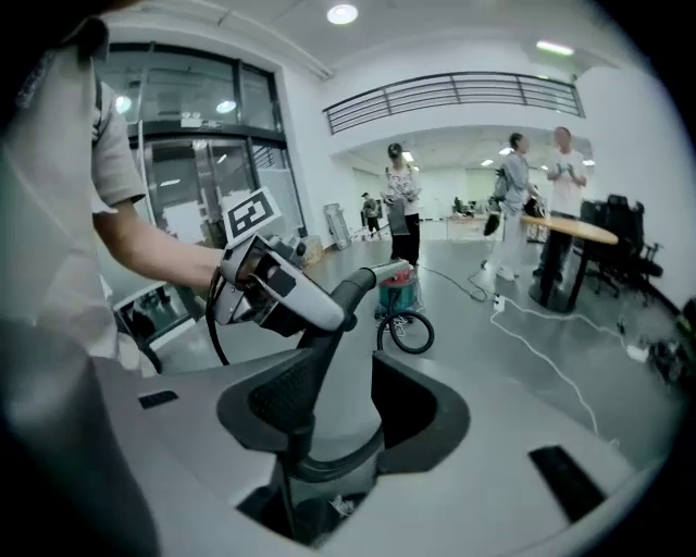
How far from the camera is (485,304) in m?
1.244

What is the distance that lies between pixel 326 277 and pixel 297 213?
1.802 metres

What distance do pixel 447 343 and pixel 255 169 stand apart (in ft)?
11.339

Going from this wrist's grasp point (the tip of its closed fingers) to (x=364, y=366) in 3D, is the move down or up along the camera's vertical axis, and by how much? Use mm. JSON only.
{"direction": "down", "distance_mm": 565}

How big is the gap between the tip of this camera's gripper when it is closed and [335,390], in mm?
996

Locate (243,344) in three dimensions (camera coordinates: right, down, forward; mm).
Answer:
(-947, 685, 1345)

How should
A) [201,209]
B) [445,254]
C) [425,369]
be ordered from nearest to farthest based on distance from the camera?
[425,369], [201,209], [445,254]

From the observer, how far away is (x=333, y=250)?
398.6 centimetres

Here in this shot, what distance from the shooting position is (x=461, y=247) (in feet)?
9.085

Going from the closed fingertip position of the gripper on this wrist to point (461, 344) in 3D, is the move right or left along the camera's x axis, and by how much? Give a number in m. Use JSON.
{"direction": "right", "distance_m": 0.839}

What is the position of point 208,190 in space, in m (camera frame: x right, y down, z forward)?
(-1.904, -1.144, 1.797)

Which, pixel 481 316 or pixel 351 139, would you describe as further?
pixel 351 139

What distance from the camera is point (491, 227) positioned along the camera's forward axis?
150.9cm

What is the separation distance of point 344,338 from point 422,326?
63.6 centimetres

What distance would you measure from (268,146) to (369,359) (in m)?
3.794

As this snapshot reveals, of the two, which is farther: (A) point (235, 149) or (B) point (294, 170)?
(B) point (294, 170)

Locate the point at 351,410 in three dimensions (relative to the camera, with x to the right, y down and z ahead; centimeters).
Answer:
(4.6, 74.3, 72.8)

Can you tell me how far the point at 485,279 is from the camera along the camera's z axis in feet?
5.272

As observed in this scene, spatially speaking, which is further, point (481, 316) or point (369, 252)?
point (369, 252)

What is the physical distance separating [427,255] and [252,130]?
3.778 metres

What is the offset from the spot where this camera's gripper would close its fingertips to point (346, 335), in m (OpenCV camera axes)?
(0.032, 0.464, 1.178)

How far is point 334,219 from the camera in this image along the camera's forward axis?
381.0cm

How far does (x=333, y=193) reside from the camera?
12.820 feet

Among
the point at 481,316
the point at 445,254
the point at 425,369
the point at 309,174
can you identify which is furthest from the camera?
the point at 309,174

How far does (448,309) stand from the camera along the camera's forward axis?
131.8 cm

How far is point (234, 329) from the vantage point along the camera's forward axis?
1577 mm

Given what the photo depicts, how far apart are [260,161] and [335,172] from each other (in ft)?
6.613
